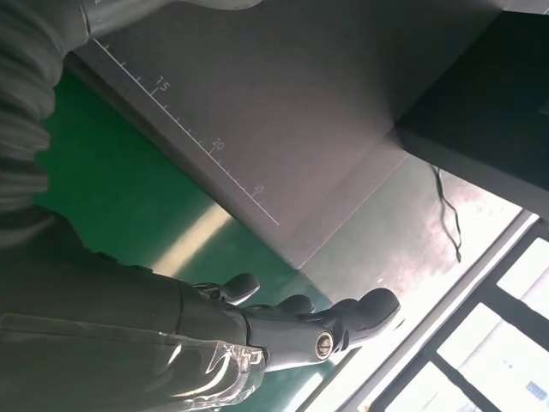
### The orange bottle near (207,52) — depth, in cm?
can't see any orange bottle

### Where in the image do you see the ruled plate, and how far from the camera (in cm)?
(280,112), 26.7 centimeters

### Depth reading at the spot at (285,69), in cm?
25.2 centimeters

